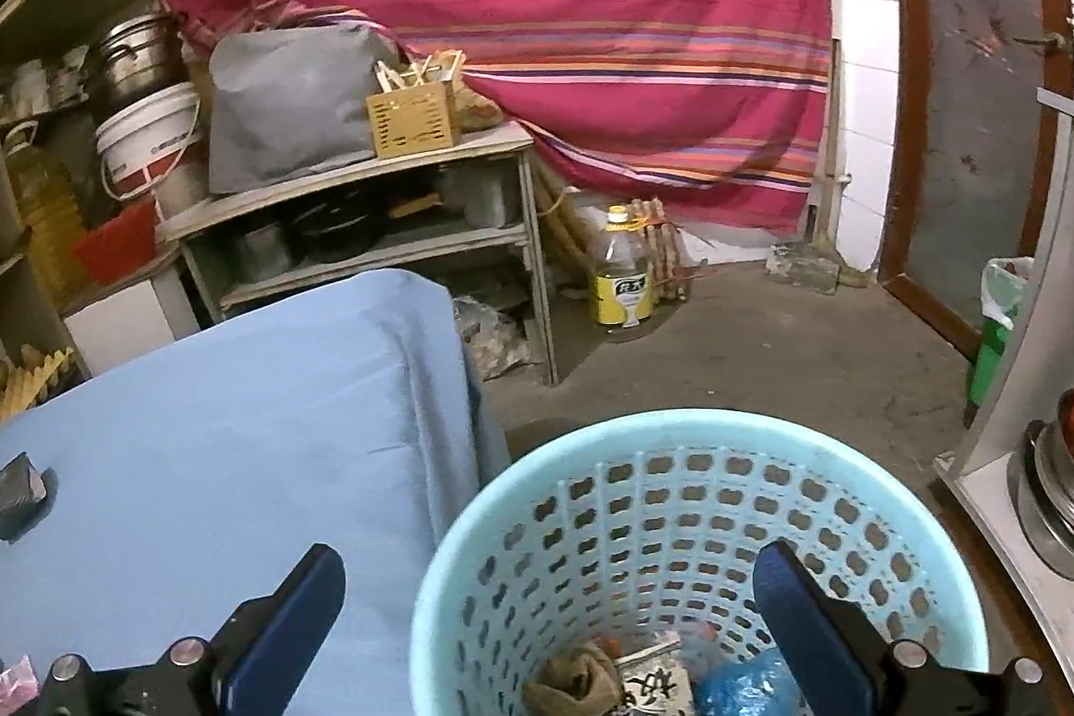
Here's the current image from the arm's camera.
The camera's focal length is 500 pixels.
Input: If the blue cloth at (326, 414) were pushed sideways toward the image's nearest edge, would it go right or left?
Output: Left
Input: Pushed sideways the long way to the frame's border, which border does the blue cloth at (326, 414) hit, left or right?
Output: Right
